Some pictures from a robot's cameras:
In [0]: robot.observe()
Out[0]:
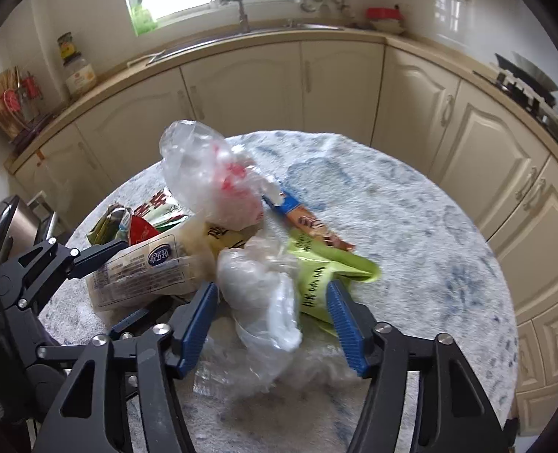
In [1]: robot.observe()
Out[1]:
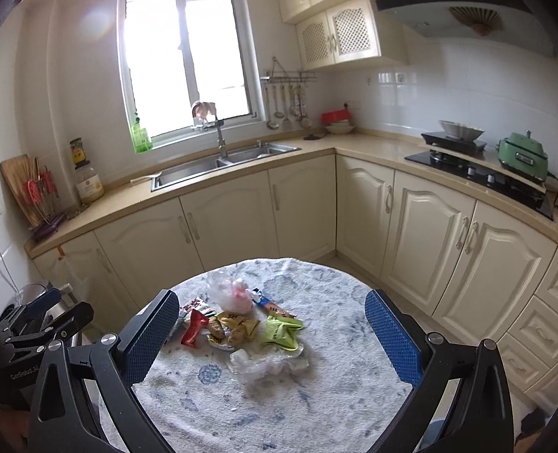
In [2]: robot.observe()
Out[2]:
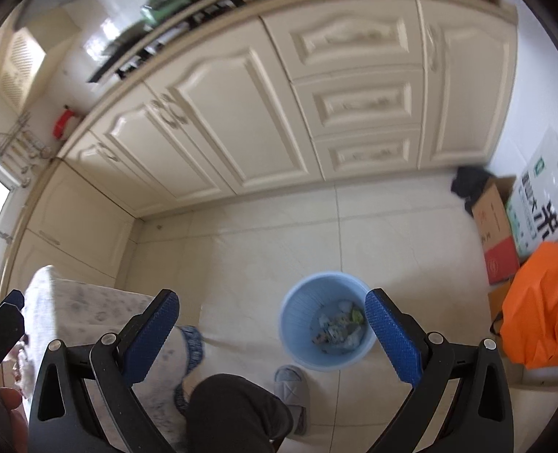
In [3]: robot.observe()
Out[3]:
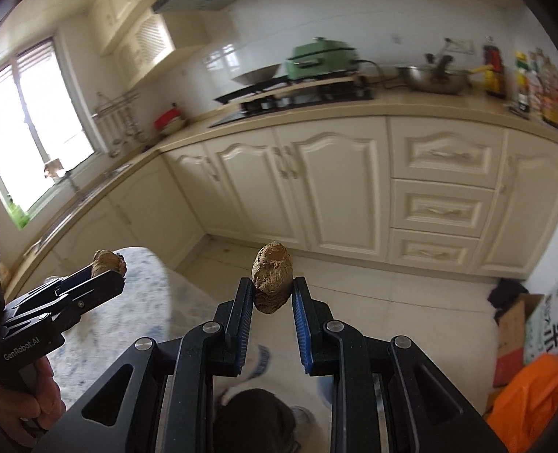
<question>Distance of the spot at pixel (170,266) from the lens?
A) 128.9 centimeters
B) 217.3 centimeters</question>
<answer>A</answer>
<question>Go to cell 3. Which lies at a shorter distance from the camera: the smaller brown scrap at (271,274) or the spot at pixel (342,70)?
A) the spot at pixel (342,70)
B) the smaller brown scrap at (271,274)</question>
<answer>B</answer>
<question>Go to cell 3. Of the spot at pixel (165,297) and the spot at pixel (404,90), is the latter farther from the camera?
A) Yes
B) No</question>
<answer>A</answer>
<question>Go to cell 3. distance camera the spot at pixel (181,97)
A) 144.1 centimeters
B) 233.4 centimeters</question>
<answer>A</answer>
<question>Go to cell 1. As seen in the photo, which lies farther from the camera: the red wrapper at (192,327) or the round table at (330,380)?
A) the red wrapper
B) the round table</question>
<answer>A</answer>
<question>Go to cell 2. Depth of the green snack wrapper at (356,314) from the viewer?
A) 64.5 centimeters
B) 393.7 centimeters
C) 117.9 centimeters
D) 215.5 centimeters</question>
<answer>A</answer>
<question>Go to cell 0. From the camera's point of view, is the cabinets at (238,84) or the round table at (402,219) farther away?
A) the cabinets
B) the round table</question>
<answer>A</answer>
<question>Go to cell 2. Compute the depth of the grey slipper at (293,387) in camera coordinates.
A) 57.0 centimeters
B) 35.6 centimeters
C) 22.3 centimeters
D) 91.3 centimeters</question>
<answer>A</answer>
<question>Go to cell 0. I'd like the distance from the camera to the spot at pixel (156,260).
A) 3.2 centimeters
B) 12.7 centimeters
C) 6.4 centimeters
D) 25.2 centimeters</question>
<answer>B</answer>
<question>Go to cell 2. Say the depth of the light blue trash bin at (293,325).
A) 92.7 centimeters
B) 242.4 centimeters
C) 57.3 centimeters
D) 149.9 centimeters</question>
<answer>C</answer>
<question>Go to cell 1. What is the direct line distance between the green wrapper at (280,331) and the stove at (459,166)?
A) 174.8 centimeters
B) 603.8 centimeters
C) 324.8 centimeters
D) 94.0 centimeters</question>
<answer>D</answer>
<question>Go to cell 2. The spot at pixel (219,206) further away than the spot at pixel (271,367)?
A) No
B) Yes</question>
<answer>B</answer>
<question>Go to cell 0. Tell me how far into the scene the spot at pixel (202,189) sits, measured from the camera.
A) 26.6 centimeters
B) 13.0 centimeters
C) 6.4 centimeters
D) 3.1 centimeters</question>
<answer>B</answer>
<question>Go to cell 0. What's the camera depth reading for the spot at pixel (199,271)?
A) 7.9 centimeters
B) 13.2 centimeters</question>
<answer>B</answer>
